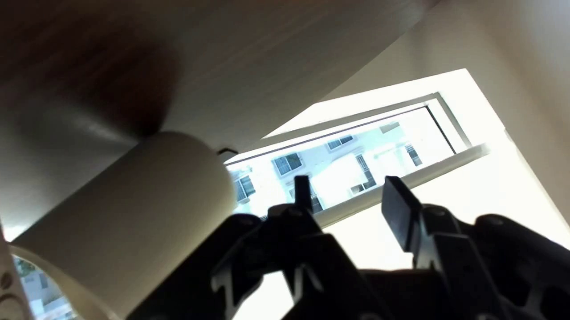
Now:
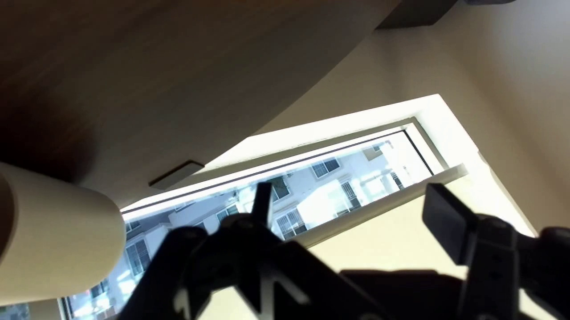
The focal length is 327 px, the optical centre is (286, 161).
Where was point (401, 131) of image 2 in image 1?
[424, 107]
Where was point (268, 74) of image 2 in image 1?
[310, 66]
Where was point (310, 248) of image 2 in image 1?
[327, 228]
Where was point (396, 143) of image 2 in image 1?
[417, 119]
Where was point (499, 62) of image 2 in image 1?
[532, 34]
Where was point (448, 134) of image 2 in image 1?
[472, 111]
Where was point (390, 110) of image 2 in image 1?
[413, 86]
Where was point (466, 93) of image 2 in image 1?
[494, 67]
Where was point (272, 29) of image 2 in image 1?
[322, 20]
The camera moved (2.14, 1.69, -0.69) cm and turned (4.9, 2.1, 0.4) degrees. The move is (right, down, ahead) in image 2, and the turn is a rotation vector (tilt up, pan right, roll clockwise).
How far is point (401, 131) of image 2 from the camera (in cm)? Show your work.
In image 1: (424, 107)
Lens distortion: small
Without the rotation = (424, 107) rotated by (-4.9, -2.1, -0.4) degrees = (408, 135)
Parallax in x = 408 - 401 = 7 px, too small to triangulate
Depth ≈ 125.4 cm
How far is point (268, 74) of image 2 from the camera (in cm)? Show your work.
In image 1: (310, 66)
Lens distortion: small
Without the rotation = (310, 66) rotated by (-4.9, -2.1, -0.4) degrees = (297, 96)
Parallax in x = 297 - 268 = 29 px
Pixels from centre = 297 - 286 = 11 px
Depth = (focal length × move right - pixels from centre × move ahead) / parallax = (327 × 2.14 - 11 × (-0.69)) / 29 = (699.78 - (-7.59)) / 29 = 707.37 / 29 = 24.4 cm
